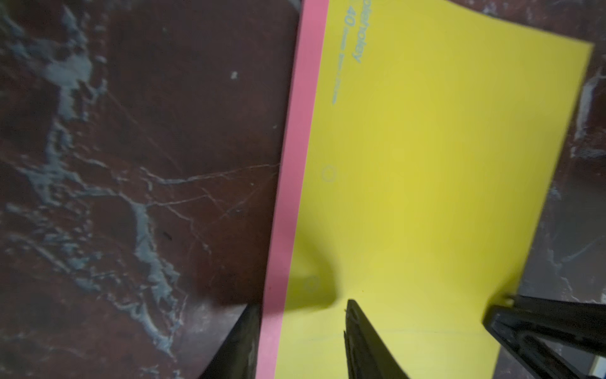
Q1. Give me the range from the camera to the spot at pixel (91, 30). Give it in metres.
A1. 0.075 metres.

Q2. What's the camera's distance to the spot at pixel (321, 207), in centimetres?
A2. 10.1 centimetres.

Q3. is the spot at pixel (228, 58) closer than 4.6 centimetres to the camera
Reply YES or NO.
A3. NO.

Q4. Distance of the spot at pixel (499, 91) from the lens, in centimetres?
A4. 10.8 centimetres.

